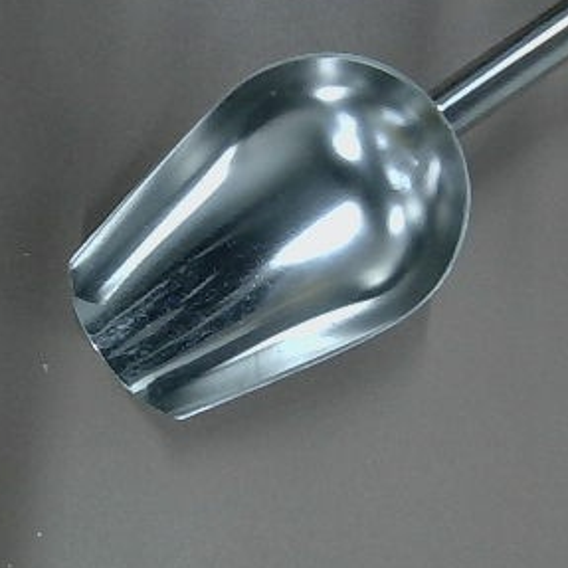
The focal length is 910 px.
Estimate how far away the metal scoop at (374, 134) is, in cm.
30.6
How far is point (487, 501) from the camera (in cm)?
35.3
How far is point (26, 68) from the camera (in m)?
0.345
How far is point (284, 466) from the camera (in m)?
0.350
